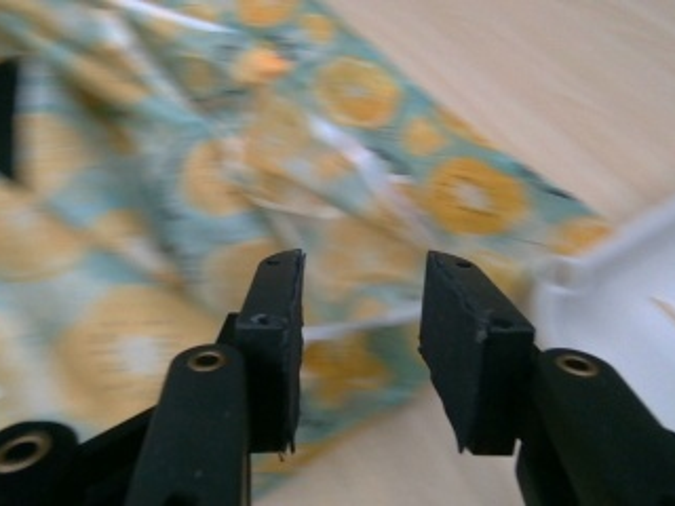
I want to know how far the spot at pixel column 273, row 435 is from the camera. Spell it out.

Three inches.

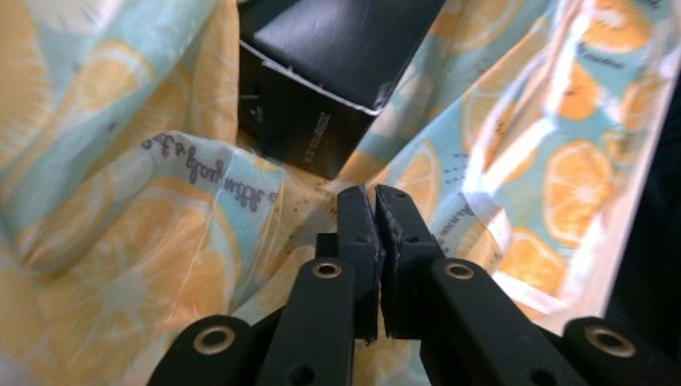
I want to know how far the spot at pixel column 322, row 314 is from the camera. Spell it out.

Two inches.

